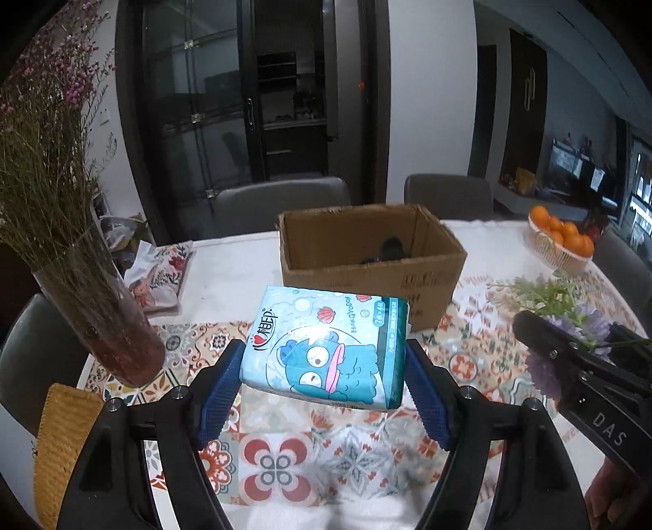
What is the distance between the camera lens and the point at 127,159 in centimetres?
106.1

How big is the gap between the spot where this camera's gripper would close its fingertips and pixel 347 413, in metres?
0.21

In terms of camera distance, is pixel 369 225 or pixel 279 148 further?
pixel 279 148

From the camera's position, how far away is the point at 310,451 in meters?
0.25

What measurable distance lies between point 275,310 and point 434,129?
1559mm

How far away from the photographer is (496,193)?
227.1 cm

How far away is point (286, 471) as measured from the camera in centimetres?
22.6

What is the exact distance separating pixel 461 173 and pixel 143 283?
5.755 feet

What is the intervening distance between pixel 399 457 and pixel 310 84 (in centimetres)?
370.0

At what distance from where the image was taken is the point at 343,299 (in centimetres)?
11.5

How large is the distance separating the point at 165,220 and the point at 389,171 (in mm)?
1545

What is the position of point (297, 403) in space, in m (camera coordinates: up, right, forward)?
(-0.164, -0.033, 0.299)

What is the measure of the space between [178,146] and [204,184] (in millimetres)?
318

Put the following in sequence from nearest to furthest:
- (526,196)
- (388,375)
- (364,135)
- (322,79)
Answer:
1. (388,375)
2. (364,135)
3. (526,196)
4. (322,79)

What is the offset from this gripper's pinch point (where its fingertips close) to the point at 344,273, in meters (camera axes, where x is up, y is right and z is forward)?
(0.039, 0.023, 0.141)

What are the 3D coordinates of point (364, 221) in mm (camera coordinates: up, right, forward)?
(90, 66, 396)

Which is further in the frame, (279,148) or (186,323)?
(279,148)

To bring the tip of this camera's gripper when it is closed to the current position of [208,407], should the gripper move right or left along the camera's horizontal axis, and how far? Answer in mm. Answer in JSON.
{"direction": "left", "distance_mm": 39}

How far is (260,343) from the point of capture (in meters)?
0.11

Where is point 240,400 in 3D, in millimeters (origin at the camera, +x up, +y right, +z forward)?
(-168, -113, 299)

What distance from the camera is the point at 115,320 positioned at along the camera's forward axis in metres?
0.25

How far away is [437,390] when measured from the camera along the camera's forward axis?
7.5 cm

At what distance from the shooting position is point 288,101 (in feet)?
9.30

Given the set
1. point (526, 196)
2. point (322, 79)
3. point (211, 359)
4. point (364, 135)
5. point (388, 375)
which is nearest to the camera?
point (388, 375)

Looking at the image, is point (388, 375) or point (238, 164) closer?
point (388, 375)

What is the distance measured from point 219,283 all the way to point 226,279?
20 mm

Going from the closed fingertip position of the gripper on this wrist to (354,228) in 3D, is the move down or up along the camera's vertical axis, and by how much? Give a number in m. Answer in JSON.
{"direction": "up", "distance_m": 0.115}
